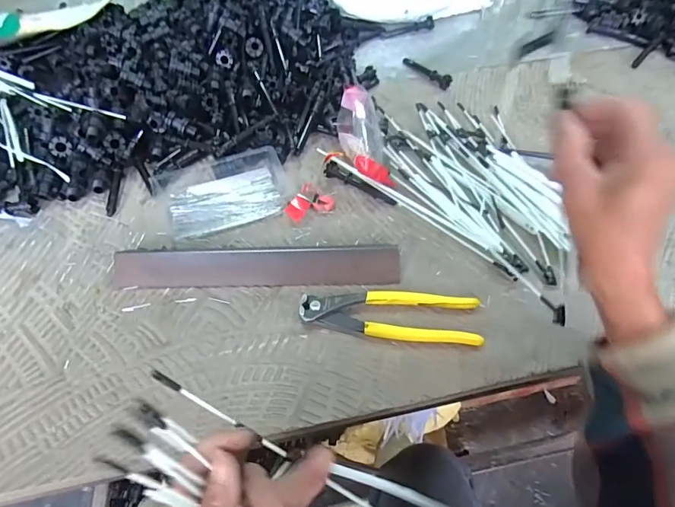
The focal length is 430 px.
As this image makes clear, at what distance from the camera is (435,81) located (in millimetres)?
647

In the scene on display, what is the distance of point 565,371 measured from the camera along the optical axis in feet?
1.20

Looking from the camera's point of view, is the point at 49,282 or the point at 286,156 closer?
the point at 49,282

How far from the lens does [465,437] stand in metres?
1.10

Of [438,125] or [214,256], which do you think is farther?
[438,125]

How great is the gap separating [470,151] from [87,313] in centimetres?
46.2

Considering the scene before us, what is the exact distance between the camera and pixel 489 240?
0.45 m

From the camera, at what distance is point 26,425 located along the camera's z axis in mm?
355

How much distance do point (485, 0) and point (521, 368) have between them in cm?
72.0

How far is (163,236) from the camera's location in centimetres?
47.4

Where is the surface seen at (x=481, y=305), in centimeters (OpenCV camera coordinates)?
(13.7, 5.0, 41.0)

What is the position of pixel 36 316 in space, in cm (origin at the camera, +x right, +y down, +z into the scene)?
(-29.3, 6.1, 41.9)

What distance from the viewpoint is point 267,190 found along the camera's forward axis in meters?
0.51

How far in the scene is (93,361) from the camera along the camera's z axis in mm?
387

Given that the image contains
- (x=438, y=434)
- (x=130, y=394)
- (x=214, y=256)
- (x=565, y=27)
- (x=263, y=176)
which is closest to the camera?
(x=130, y=394)

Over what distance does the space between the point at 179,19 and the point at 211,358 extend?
0.48m

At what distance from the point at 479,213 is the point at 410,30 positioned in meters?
0.45

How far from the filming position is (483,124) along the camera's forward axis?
1.916 feet

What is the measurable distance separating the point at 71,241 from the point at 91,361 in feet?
0.53

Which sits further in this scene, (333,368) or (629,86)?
(629,86)

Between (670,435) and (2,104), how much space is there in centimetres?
79.1

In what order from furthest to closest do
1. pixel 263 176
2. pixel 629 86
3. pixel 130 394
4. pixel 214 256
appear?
pixel 629 86, pixel 263 176, pixel 214 256, pixel 130 394

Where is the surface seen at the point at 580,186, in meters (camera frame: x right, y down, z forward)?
(0.156, -0.043, 0.277)
